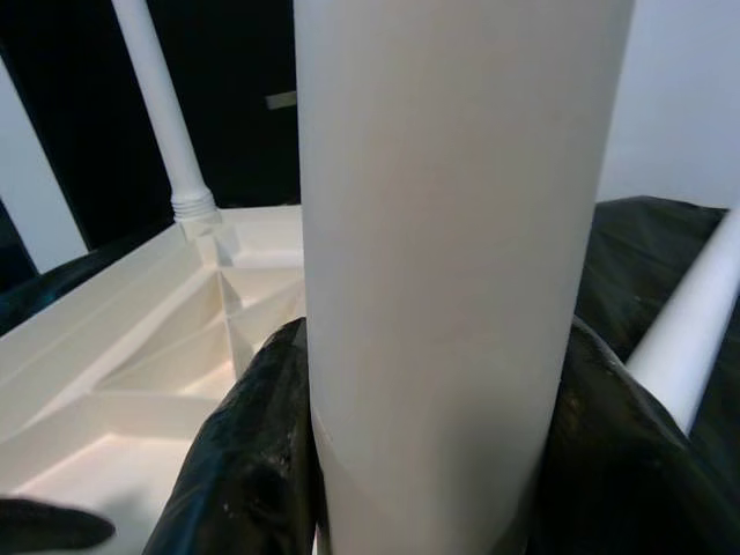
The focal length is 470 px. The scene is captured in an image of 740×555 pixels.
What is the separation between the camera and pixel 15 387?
335mm

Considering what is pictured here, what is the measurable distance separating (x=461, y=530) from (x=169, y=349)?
0.36m

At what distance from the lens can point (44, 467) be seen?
0.918 ft

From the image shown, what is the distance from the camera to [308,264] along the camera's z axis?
0.06 metres

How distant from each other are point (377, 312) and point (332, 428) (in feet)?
0.06

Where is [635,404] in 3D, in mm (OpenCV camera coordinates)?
(33, 17, 59)

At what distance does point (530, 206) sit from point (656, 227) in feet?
1.65

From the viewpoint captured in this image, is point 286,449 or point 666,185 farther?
point 666,185

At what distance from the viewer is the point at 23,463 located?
27.9 cm

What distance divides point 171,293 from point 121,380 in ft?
0.51

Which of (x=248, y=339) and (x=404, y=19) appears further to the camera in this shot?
(x=248, y=339)

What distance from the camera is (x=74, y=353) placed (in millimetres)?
381

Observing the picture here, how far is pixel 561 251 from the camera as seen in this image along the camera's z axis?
0.06m

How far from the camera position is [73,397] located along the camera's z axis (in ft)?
1.12

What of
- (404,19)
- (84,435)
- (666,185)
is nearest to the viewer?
(404,19)

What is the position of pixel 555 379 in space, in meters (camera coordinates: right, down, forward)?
(0.024, 0.014, 0.061)

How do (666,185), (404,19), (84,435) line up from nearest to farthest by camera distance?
1. (404,19)
2. (84,435)
3. (666,185)

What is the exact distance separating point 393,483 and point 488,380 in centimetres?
1.8

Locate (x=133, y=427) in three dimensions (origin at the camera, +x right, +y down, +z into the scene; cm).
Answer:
(-15.4, 10.1, 30.2)

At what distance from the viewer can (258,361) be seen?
0.07 metres

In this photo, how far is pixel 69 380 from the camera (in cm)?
35.8

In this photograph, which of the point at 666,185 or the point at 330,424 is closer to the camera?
the point at 330,424
